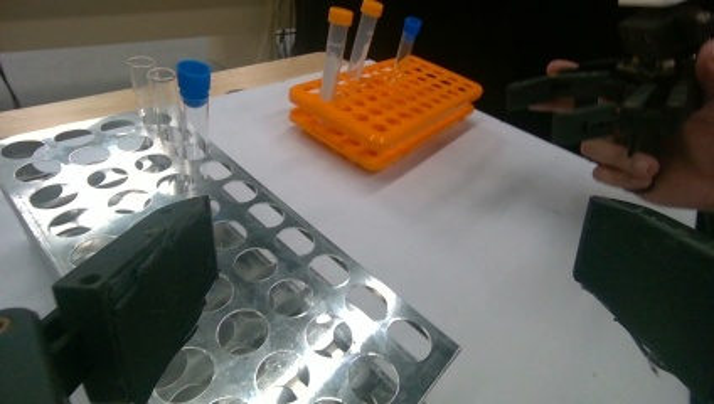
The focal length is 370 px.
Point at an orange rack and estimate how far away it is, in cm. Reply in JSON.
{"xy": [393, 108], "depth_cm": 38.5}
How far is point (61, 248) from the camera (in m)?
0.152
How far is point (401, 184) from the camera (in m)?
0.363
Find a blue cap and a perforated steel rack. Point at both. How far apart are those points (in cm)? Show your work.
Blue cap: pixel (192, 69), depth ~ 18.2 cm
Perforated steel rack: pixel (310, 337), depth ~ 14.3 cm
Offset in the image plane ~ 13.6 cm
Depth offset = 18.2 - 14.3 = 3.9 cm
Distance = sqrt(offset in the image plane**2 + depth offset**2) = sqrt(13.6**2 + 3.9**2) = 14.1 cm
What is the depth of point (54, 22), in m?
1.182
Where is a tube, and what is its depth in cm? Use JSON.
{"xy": [341, 29], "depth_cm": 32.6}
